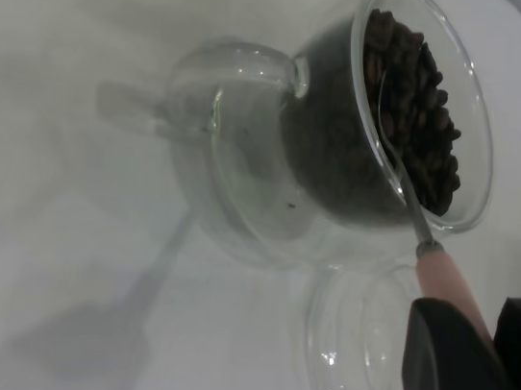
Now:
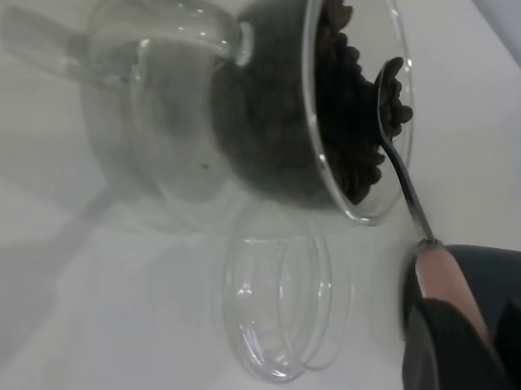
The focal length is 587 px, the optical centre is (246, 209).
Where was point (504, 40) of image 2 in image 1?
out of view
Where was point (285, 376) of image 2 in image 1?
out of view
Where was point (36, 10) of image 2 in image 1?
[125, 81]
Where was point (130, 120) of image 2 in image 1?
[214, 167]
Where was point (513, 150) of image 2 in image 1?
out of view
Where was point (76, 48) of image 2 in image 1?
[161, 109]
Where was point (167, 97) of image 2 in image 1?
[247, 145]
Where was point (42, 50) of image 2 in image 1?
[133, 113]
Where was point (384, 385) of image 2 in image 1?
out of view
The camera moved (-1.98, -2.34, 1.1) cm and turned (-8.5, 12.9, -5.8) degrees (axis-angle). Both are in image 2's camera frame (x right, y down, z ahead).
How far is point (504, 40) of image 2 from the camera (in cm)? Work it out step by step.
Match in image 1: out of view, so can't triangulate
Estimated depth ≈ 79.5 cm
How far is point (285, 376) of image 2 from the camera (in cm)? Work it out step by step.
Match in image 1: out of view, so can't triangulate
Estimated depth ≈ 30.1 cm
